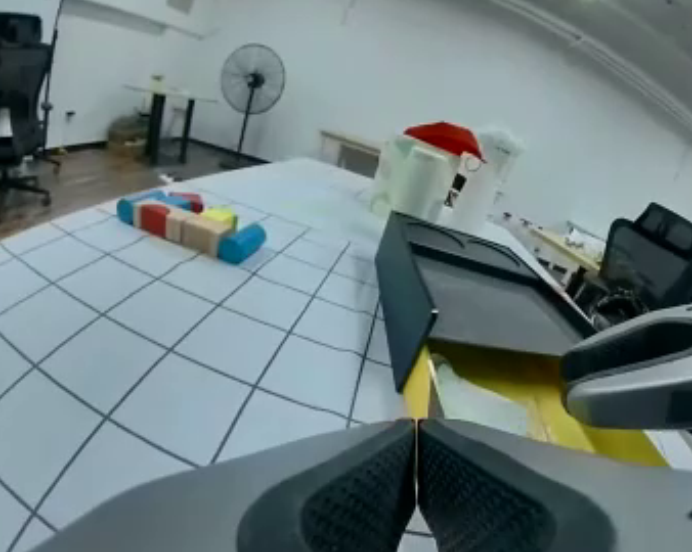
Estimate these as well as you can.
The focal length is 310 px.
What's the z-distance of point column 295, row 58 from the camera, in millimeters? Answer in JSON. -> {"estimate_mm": 3329}
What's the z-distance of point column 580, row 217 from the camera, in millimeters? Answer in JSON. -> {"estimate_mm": 3225}
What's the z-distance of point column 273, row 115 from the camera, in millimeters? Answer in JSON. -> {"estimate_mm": 3617}
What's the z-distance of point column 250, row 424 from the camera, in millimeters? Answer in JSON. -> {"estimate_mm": 186}
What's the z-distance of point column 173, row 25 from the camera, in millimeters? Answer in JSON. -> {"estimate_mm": 2873}
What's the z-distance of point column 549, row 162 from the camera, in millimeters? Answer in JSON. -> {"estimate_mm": 3104}
